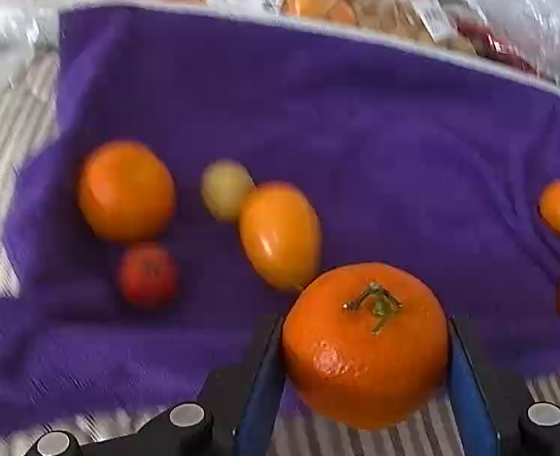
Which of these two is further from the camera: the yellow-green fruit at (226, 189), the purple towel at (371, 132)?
the purple towel
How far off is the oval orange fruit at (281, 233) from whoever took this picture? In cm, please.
~17.4cm
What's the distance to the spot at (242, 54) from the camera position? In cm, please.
~26.0cm
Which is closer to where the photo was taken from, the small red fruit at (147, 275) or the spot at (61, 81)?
the small red fruit at (147, 275)
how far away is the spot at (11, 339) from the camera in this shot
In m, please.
~0.116m
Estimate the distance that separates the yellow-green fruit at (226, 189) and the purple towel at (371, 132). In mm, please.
~113mm
